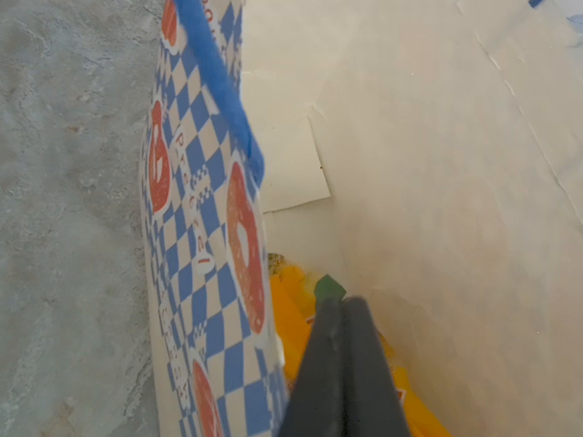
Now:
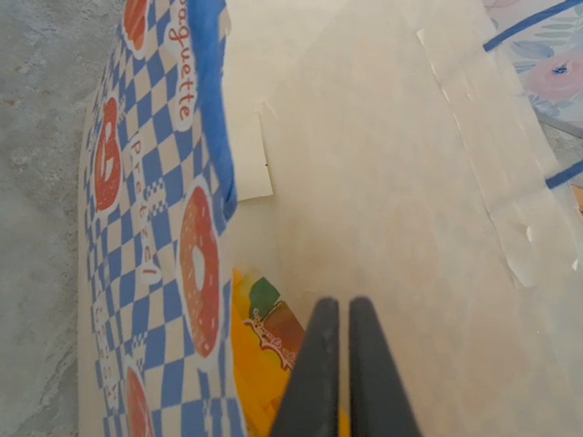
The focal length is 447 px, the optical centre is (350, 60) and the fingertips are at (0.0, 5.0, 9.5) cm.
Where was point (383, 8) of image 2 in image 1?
out of view
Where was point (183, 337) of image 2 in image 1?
[239, 319]
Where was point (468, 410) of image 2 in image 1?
[560, 397]
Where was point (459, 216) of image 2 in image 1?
[524, 187]
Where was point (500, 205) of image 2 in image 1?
[569, 168]
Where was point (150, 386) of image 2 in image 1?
[213, 373]
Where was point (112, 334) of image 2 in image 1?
[177, 331]
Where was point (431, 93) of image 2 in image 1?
[479, 64]
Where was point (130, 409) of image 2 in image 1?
[199, 403]
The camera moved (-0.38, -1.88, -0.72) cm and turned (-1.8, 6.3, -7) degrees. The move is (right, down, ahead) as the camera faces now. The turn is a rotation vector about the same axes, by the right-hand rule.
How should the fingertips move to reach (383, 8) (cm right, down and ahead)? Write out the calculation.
Same point in image 1: out of view, so can't triangulate
Estimated depth ≈ 31.0 cm
Right of the camera ≈ 2.3 cm
Down from the camera ≈ -3.4 cm
Offset = (right, down, depth) - fingertips = (2.3, -3.4, 31.0) - (0.0, 5.0, 9.5) = (2.3, -8.4, 21.5) cm
Between the fingers? no
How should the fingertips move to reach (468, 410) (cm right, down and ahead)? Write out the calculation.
Same point in image 1: (560, 397)
Lens distortion: small, but non-square pixels can throw off triangulation
Estimated depth ≈ 24.0 cm
Right of the camera ≈ 6.4 cm
Down from the camera ≈ 17.7 cm
Offset = (right, down, depth) - fingertips = (6.4, 17.7, 24.0) - (0.0, 5.0, 9.5) = (6.4, 12.7, 14.5) cm
Between the fingers? no
